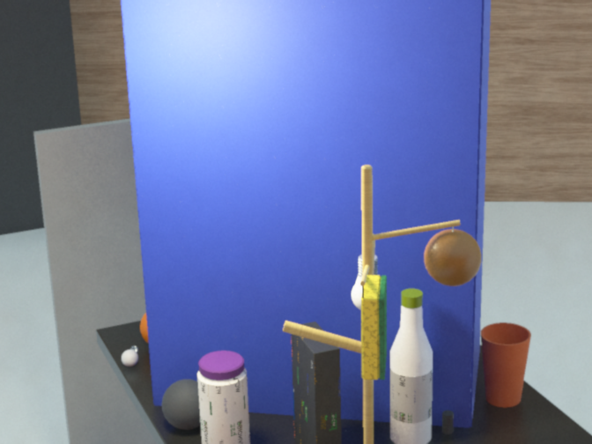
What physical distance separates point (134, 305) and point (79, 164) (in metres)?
0.332

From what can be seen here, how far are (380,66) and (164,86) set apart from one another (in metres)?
0.303

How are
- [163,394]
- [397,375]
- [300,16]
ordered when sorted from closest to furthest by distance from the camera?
[300,16]
[397,375]
[163,394]

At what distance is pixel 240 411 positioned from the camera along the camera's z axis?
66.70 inches

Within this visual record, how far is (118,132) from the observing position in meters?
2.383

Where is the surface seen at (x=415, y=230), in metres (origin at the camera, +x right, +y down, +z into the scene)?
(0.138, 0.010, 1.399)

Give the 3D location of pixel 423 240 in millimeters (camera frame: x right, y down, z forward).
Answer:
(178, 27, 1697)

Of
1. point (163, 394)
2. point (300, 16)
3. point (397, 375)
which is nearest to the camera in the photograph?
point (300, 16)

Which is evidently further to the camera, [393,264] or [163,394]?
[163,394]

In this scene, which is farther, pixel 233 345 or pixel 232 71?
pixel 233 345

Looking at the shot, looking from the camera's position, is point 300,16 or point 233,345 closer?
point 300,16

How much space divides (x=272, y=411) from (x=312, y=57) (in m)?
0.556

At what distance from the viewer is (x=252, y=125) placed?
1.681 m

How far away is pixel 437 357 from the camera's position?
175.9 centimetres

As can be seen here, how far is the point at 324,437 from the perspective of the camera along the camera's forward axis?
5.529ft

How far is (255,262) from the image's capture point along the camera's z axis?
1758 mm

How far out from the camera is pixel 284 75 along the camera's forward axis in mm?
1646

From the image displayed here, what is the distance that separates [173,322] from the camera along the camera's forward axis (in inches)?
71.69

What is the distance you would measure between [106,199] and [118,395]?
0.440 m

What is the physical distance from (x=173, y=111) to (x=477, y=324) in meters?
0.578

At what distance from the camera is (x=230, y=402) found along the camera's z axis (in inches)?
66.13

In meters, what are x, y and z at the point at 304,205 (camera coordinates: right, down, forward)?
(0.012, -0.023, 1.711)

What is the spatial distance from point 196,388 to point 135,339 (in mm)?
332
